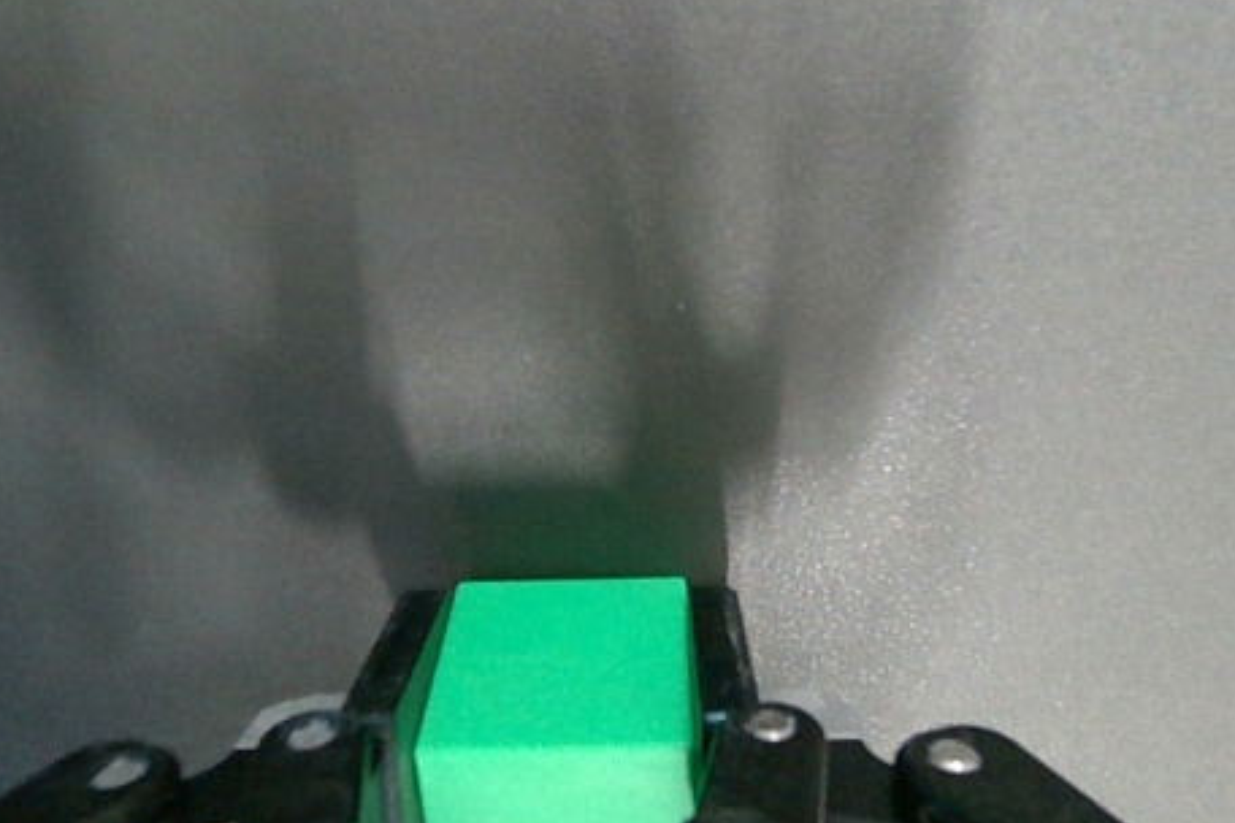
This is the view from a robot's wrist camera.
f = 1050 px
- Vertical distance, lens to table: 13.4 centimetres.
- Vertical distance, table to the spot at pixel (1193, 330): 0.0 centimetres.
